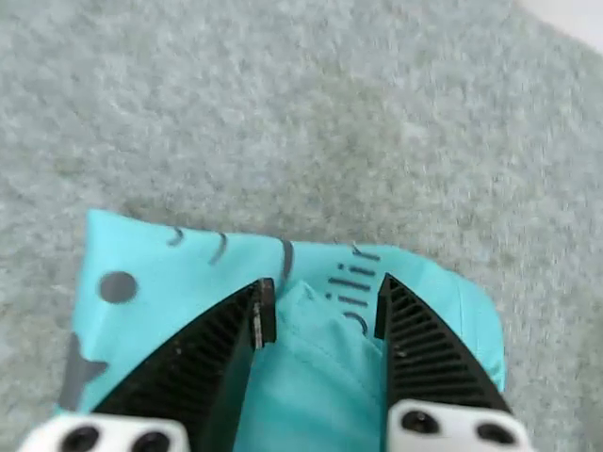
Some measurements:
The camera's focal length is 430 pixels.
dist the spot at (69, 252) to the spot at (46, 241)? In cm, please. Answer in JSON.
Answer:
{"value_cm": 0.8}
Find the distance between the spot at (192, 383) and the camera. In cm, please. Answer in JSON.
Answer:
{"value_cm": 8.8}
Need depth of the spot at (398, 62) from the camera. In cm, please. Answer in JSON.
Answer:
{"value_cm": 20.8}
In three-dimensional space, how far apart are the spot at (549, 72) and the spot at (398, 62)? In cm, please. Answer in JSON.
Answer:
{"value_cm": 10.5}
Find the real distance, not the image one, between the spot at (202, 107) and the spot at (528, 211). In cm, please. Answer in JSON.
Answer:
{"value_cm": 16.9}
